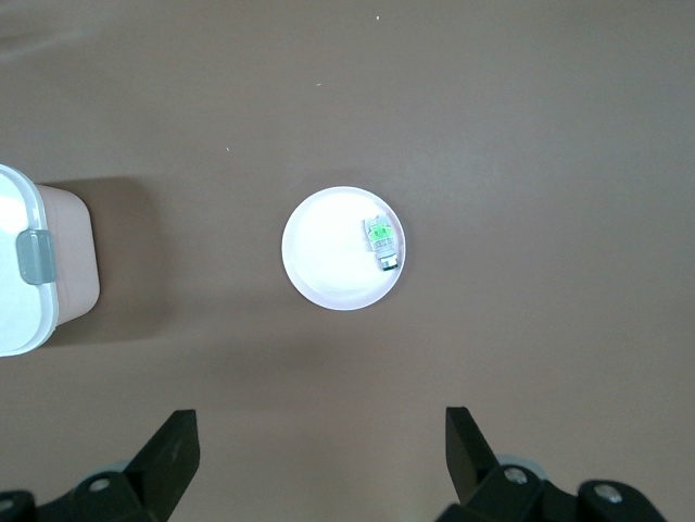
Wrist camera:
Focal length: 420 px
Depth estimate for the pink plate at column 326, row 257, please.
63.2 centimeters
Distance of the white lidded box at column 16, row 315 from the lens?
50.7 centimeters
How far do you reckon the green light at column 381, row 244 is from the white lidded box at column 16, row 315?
47.3 centimeters
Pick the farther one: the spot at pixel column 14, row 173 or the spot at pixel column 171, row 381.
the spot at pixel column 171, row 381
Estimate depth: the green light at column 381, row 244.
61.3 centimeters
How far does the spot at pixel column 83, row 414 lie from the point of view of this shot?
67.8 centimeters
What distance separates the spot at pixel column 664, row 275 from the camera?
62.5 centimeters
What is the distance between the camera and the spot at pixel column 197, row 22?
61.3 centimeters
